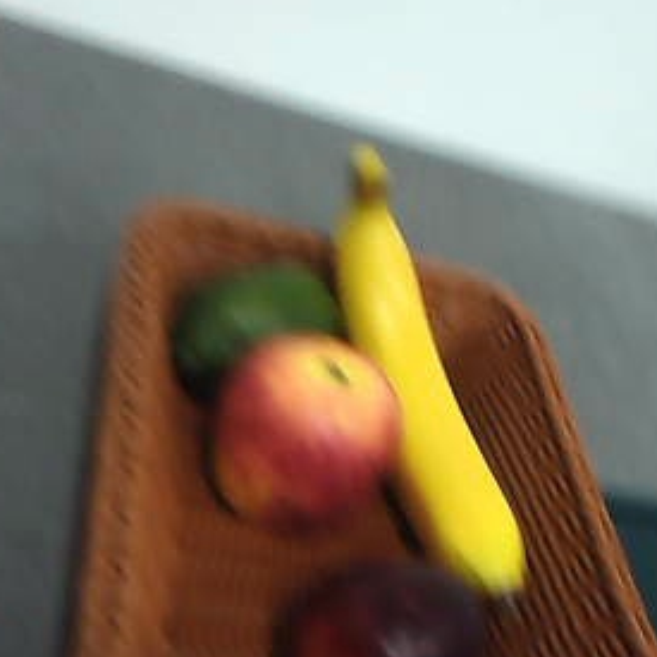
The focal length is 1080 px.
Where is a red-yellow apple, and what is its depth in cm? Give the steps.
Pixel: (309, 421)
Edge pixels: (306, 335), (306, 526)
Span in pixels = 526 - 335 = 191 px
Actual span ~ 7.1 cm
Distance from the camera = focal length * actual span / span in pixels = 1080 * 7.1 / 191 = 40.1 cm
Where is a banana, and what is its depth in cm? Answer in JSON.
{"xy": [447, 488], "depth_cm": 42.1}
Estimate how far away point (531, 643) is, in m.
0.408
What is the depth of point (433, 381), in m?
0.450
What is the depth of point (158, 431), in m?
0.393
